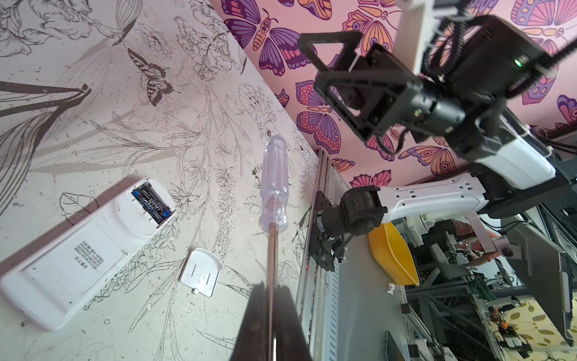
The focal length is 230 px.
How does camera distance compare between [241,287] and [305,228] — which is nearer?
[241,287]

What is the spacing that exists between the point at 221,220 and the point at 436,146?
0.69m

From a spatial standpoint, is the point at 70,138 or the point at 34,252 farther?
the point at 70,138

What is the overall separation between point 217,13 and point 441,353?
4.127ft

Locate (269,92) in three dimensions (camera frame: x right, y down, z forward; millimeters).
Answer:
(-57, -238, 657)

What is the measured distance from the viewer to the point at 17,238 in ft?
0.57

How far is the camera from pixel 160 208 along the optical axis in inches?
10.29

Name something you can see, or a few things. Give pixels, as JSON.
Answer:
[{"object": "screwdriver", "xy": [274, 179]}]

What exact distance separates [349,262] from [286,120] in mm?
404

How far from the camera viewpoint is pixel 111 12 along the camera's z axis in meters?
0.32

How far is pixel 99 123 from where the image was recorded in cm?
25.1

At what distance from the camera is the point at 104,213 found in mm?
214

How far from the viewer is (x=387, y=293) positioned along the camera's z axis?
76.9 cm

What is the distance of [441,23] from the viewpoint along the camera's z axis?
0.22m

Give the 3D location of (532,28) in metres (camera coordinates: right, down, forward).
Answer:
(0.536, -0.313, 0.542)

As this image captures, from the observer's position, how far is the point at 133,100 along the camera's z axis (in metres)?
0.30

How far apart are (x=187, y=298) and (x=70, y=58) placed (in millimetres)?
299

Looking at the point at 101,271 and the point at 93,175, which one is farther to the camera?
the point at 93,175
